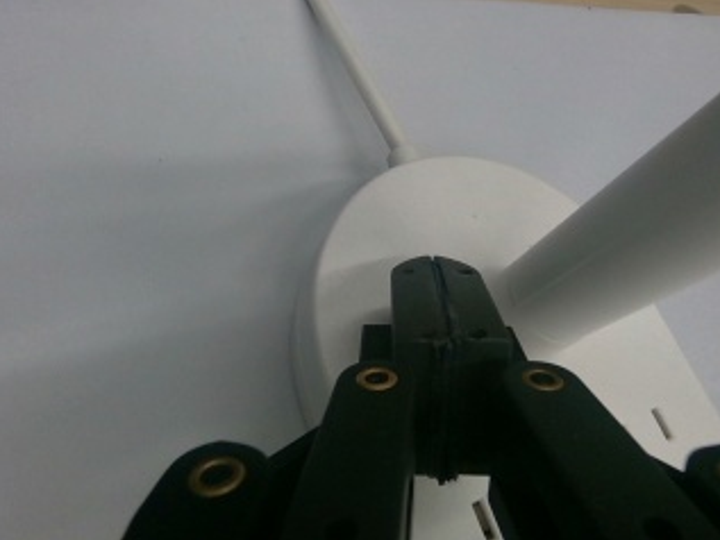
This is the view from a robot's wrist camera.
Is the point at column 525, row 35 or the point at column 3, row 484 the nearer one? point at column 3, row 484
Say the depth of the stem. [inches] 2.5
